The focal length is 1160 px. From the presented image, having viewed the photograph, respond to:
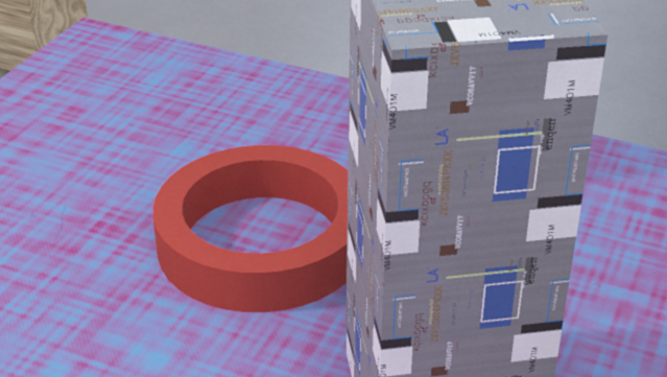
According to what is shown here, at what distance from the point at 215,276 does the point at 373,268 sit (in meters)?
0.131

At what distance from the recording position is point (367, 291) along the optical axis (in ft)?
1.432

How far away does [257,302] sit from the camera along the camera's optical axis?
535 millimetres

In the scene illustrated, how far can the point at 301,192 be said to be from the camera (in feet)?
1.981

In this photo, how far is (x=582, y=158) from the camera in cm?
38.1

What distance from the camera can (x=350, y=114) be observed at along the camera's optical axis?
1.448 feet

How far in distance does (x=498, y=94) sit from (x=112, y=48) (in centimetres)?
43.0

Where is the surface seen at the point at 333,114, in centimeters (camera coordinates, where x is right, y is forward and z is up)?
(0.0, 67.9, 4.3)

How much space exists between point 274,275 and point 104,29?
301mm

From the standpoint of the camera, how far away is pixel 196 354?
1.696 ft

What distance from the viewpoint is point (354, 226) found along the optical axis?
0.457 meters

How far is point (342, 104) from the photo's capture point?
27.06 inches

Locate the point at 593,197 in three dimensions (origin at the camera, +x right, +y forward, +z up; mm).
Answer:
(138, 613, -5)

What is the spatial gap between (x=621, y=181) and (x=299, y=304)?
20.0 cm
